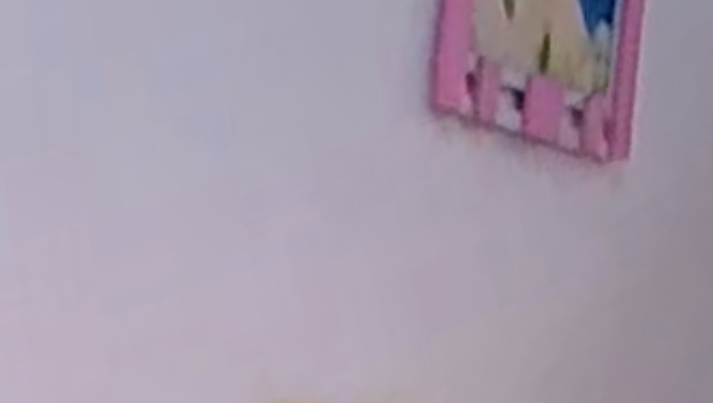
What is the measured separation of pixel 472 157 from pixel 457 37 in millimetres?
122

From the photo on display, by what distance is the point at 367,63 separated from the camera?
130.4cm

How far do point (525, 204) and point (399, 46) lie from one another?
278 mm

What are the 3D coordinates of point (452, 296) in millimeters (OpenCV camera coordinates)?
(94, 92, 1458)

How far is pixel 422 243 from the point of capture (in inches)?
55.70

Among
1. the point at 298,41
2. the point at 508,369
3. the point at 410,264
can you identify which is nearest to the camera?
the point at 298,41

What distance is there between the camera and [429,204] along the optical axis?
139.5 centimetres

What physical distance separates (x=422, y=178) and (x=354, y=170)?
69 millimetres

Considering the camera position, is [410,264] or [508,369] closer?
[410,264]

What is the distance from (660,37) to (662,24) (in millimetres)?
22

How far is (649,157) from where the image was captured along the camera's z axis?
2.332 m

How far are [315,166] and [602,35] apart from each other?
0.399 metres

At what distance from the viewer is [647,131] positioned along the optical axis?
2334 millimetres

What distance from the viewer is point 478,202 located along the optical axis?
1.447m

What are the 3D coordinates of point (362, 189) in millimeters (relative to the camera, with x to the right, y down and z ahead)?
(6, -11, 1342)

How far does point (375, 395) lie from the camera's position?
4.569 ft

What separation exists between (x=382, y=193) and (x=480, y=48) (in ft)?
0.555

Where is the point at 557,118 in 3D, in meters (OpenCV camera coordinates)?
(0.202, -0.083, 1.495)

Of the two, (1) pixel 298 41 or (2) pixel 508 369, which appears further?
(2) pixel 508 369

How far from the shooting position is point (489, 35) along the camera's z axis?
139.6cm

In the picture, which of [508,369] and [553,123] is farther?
[508,369]

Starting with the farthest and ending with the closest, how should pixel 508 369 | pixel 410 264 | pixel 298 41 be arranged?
pixel 508 369 > pixel 410 264 > pixel 298 41

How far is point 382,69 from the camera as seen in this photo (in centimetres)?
131.5
